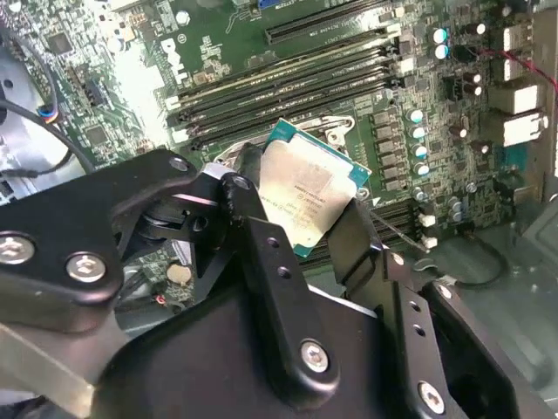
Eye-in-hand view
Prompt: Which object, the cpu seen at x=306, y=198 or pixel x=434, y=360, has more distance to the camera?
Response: Looks like the cpu seen at x=306, y=198.

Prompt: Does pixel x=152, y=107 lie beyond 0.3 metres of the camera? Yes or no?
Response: no

